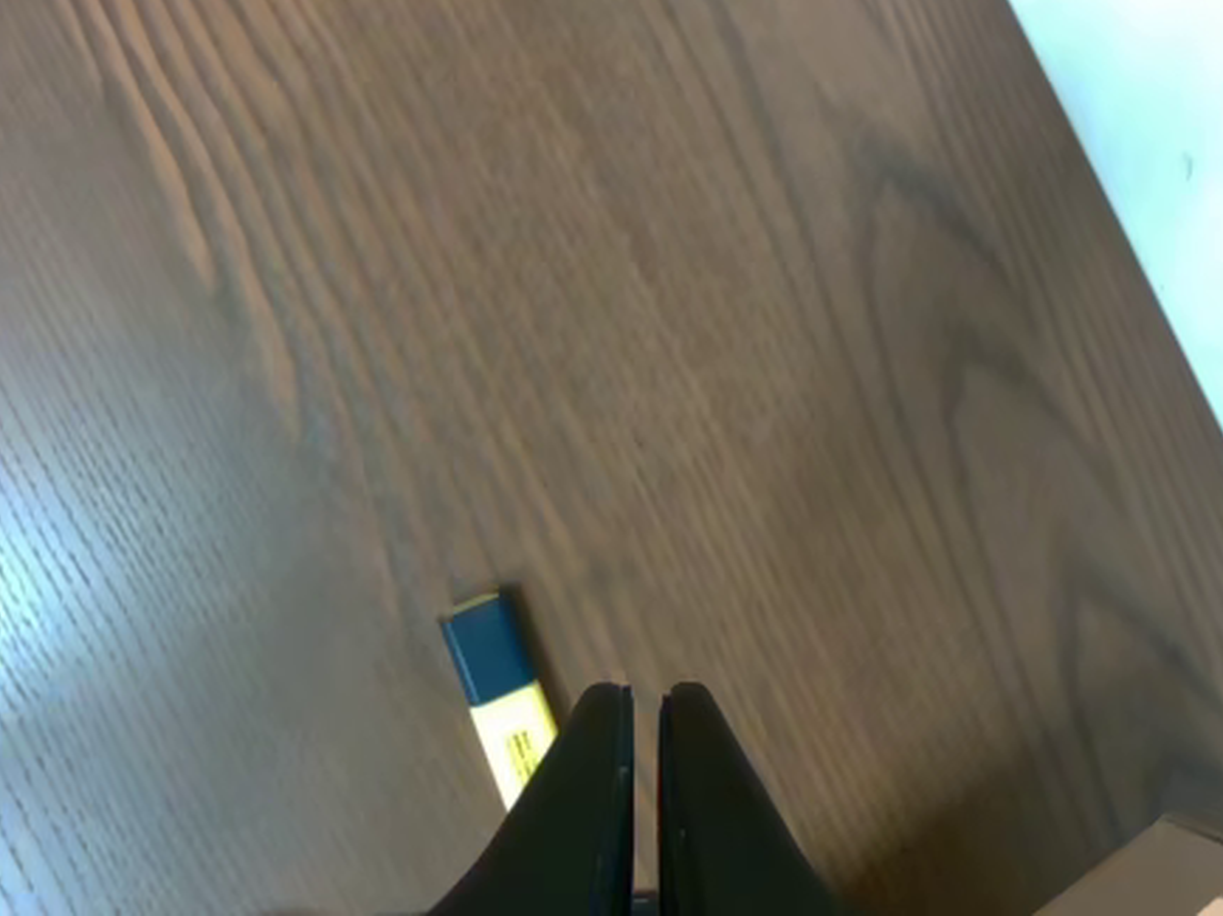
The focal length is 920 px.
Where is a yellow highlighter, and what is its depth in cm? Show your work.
Pixel: (511, 717)
Edge pixels: (472, 709), (536, 687)
Size in pixels = √((536 - 472)² + (709 - 687)²) = 68 px
Physical size ≈ 2.3 cm
Distance = focal length × physical size / size in pixels = 920 × 2.3 / 68 = 31.1 cm
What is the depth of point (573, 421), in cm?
34.4
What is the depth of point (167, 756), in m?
0.302
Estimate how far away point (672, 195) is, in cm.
36.0
